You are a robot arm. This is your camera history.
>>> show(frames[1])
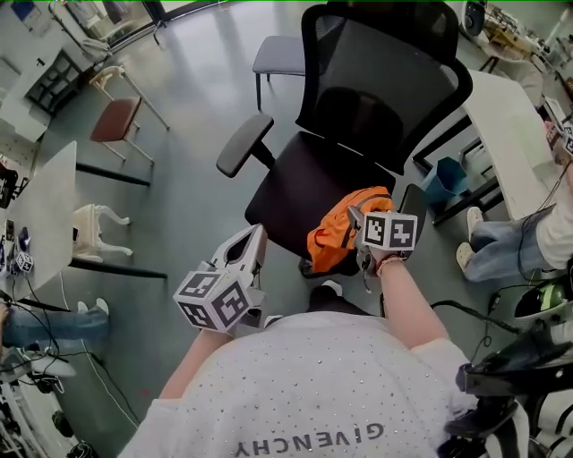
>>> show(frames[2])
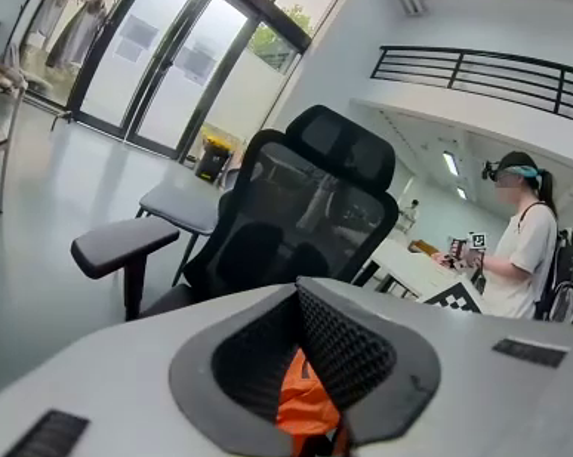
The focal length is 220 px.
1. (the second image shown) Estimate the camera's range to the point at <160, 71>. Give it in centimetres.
About 221 cm.
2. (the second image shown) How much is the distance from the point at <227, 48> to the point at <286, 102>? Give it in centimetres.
About 120 cm.
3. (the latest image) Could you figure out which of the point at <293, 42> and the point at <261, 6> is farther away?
The point at <293, 42>.
